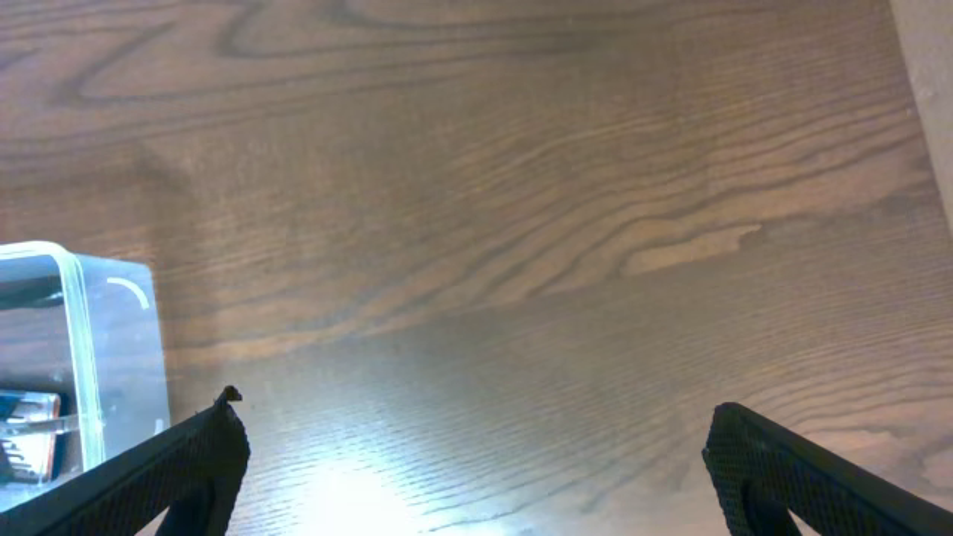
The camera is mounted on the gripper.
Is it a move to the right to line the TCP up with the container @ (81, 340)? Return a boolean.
False
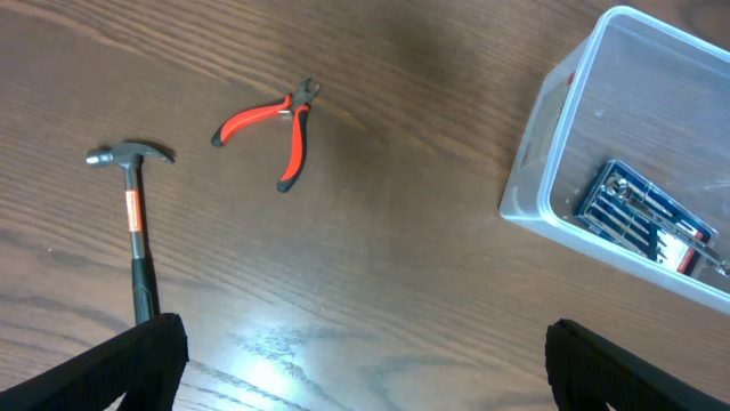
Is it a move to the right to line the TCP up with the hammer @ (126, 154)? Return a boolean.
False
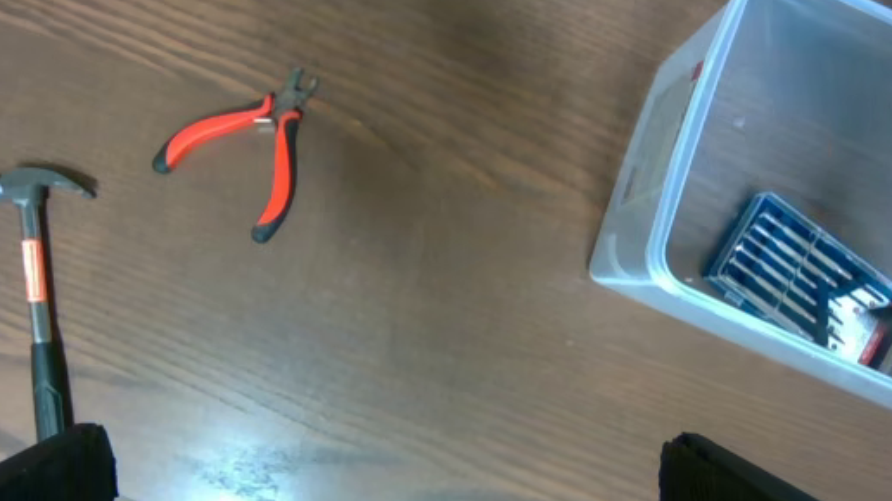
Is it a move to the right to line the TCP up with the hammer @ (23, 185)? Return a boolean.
False
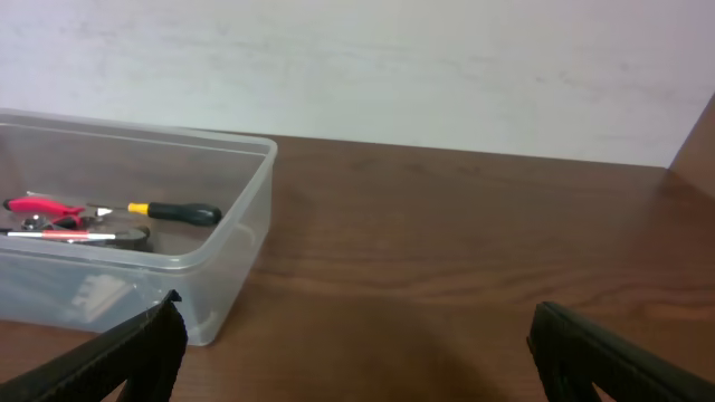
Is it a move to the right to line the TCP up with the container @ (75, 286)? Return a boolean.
False
